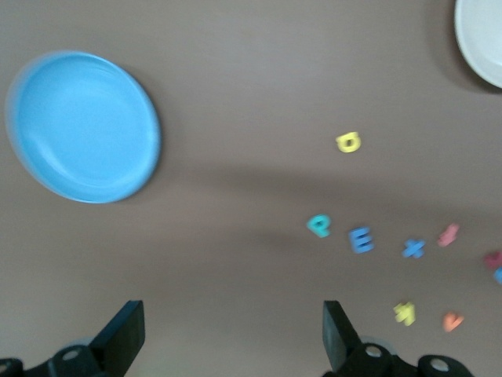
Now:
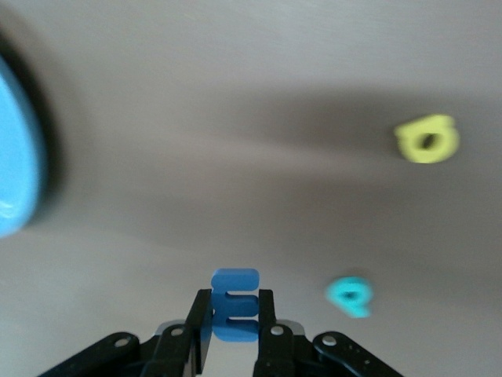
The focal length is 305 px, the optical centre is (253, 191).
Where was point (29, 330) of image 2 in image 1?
[98, 285]
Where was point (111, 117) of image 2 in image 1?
[197, 132]
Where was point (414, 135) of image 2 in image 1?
[343, 140]
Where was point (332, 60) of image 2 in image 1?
[309, 108]
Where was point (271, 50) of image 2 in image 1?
[283, 103]
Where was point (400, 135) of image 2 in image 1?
[337, 141]
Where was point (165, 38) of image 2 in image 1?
[233, 95]
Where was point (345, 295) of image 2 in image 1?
[316, 223]
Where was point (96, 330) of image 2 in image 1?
[156, 275]
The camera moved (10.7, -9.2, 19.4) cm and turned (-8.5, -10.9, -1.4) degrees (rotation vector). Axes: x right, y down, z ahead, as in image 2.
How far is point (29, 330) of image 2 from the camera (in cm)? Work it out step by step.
Same point in image 1: (98, 285)
Lens distortion: small
Corrected for the turn = (98, 285) rotated by (8.5, 10.9, 1.4) degrees = (167, 230)
Shift in x = 167 - 29 = 138 px
Pixels from centre = 167 - 253 = -86 px
Depth = (focal length * move right - pixels from centre * move ahead) / shift = (305 * 10.7 - (-86) * 19.4) / 138 = (3263.5 - (-1668.4)) / 138 = 4931.9 / 138 = 35.7 cm
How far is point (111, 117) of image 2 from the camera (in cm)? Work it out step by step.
Same point in image 1: (197, 132)
Lens distortion: small
Corrected for the turn = (197, 132) rotated by (8.5, 10.9, 1.4) degrees = (257, 84)
Shift in x = 257 - 111 = 146 px
Pixels from centre = 257 - 253 = 4 px
Depth = (focal length * move right - pixels from centre * move ahead) / shift = (305 * 10.7 - 4 * 19.4) / 146 = (3263.5 - 77.6) / 146 = 3185.9 / 146 = 21.8 cm
